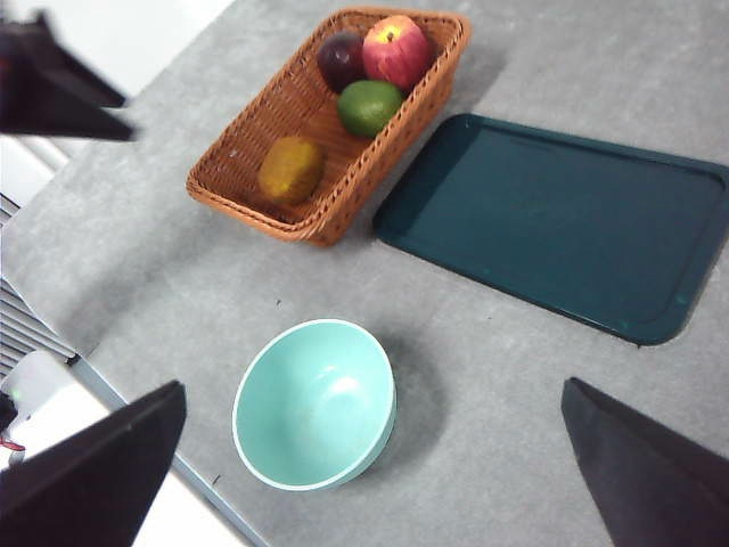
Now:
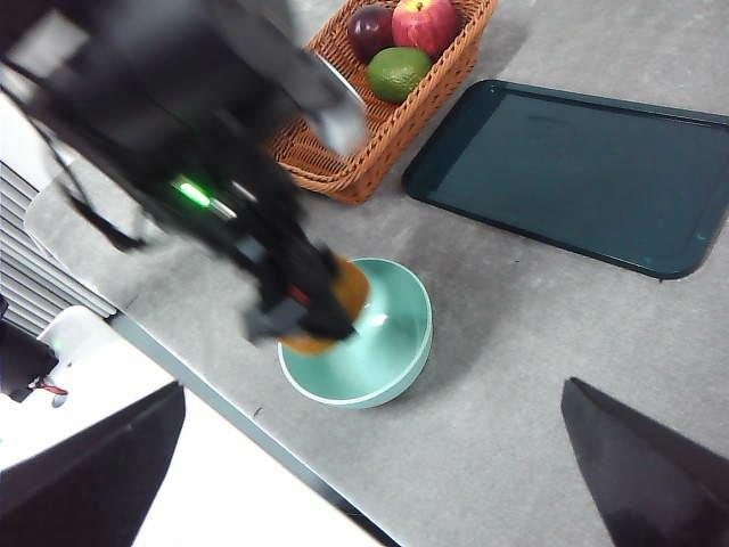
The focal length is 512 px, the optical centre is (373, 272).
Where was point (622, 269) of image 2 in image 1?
[598, 332]
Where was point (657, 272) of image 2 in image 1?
[635, 338]
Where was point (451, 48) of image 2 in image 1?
[422, 83]
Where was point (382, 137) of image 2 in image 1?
[348, 181]
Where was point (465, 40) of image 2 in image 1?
[437, 74]
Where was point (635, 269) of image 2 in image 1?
[611, 333]
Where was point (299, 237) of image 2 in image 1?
moved
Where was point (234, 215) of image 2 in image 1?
moved
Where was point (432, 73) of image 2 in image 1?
[402, 111]
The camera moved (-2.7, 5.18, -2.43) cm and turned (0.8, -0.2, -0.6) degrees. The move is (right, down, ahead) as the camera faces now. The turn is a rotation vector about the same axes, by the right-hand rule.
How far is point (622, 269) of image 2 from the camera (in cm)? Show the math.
Match in image 1: (598, 332)
Lens distortion: small
Without the rotation = (598, 332) rotated by (-0.8, 0.2, 0.6) degrees = (600, 342)
Disparity in y = 342 - 269 = 73 px
Pixels from centre = 342 - 272 = 70 px
Depth = (focal length * move down - pixels from centre * move ahead) / disparity = (512 * 5.18 - 70 * (-2.43)) / 73 = (2652.16 - (-170.1)) / 73 = 2822.26 / 73 = 38.7 cm
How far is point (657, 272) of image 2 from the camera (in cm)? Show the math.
Match in image 1: (635, 338)
Lens distortion: small
Without the rotation = (635, 338) rotated by (-0.8, 0.2, 0.6) degrees = (637, 348)
Disparity in y = 348 - 272 = 76 px
Pixels from centre = 348 - 272 = 76 px
Depth = (focal length * move down - pixels from centre * move ahead) / disparity = (512 * 5.18 - 76 * (-2.43)) / 76 = (2652.16 - (-184.68)) / 76 = 2836.84 / 76 = 37.3 cm
